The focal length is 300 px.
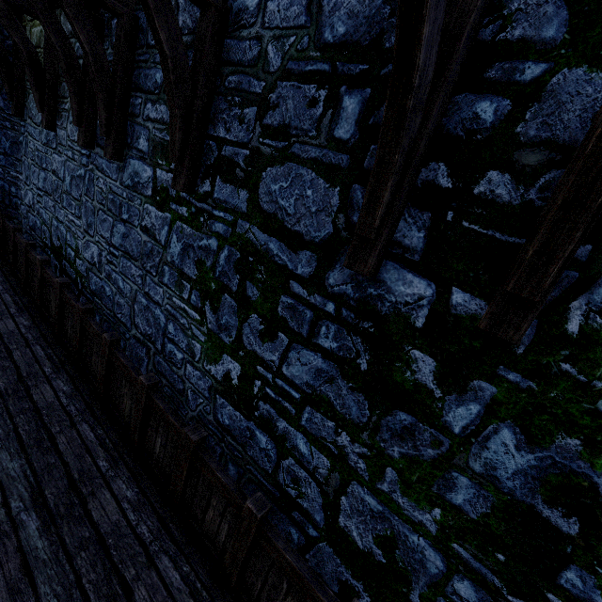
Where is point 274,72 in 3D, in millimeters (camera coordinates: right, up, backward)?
(-220, 1868, -2465)

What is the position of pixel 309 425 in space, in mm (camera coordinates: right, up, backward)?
(75, -1051, -2539)

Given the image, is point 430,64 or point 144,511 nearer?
point 430,64

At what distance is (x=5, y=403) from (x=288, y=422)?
12.7ft

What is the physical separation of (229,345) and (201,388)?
0.75m

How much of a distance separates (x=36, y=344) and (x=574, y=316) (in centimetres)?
669

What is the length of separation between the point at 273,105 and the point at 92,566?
4307 mm

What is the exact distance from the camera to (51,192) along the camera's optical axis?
229 inches

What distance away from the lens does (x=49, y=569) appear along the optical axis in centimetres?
258

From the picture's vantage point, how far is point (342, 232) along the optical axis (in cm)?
221

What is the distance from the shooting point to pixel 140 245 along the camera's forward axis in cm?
397

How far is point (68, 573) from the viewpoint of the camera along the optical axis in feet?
8.50

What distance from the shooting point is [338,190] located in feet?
7.25

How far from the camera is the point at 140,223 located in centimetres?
392

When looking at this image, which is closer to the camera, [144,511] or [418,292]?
[418,292]

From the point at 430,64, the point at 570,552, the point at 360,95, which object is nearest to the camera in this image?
the point at 430,64

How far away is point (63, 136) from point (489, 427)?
7.24 meters

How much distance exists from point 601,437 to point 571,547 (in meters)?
0.64

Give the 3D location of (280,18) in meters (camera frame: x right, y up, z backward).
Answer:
(-0.16, 2.24, -2.38)

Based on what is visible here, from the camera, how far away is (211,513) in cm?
298

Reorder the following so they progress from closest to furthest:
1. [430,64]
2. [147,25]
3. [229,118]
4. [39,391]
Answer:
[430,64], [229,118], [147,25], [39,391]

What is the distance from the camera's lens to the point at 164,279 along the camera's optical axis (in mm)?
3697

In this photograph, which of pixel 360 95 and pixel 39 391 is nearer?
pixel 360 95
